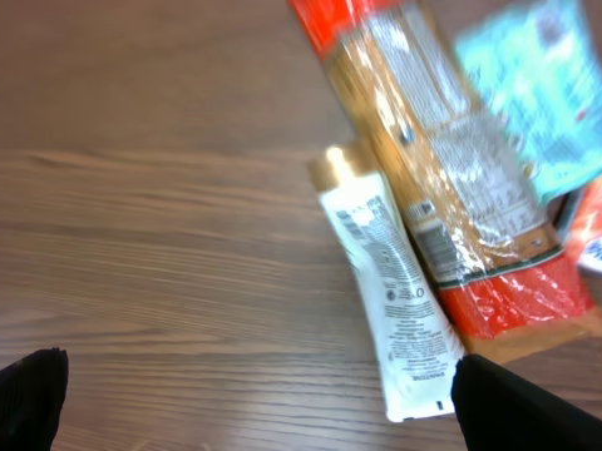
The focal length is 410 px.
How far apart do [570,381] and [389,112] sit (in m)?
0.233

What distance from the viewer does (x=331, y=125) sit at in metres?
0.328

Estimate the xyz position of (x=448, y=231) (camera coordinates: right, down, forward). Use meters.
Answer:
(0.097, 0.004, 0.282)

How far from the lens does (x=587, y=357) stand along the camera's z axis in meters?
0.308

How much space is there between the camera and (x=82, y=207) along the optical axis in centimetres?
37.8

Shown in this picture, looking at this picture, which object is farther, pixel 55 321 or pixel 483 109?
pixel 55 321

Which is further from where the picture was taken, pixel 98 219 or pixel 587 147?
pixel 98 219

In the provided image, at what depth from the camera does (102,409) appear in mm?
393

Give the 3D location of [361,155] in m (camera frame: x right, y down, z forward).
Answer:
(0.040, -0.047, 0.278)

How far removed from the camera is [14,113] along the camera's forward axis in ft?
1.256

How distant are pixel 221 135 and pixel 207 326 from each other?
0.170 m

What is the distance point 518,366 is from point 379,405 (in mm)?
108

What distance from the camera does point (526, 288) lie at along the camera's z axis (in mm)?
270

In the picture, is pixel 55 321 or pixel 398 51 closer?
pixel 398 51

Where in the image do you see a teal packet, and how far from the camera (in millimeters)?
[542,87], 278 millimeters

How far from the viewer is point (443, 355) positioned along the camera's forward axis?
28.3cm

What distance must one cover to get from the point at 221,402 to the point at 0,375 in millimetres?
325

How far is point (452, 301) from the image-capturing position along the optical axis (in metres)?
0.294
